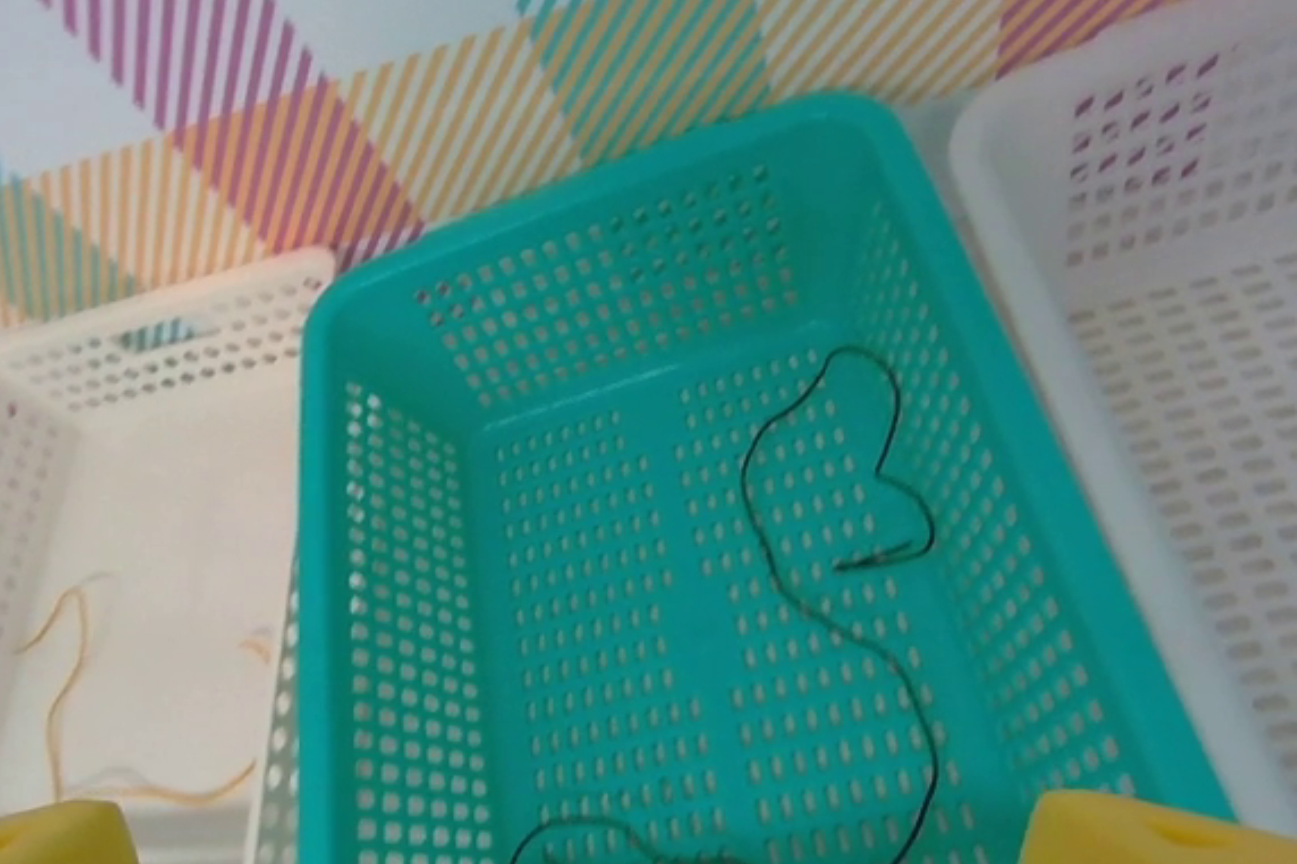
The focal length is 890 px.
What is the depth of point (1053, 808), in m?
0.089
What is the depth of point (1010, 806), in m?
0.314
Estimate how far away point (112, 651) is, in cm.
49.5
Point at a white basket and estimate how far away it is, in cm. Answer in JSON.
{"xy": [121, 441], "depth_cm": 56.4}
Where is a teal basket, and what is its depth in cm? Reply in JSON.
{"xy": [549, 629], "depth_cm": 40.8}
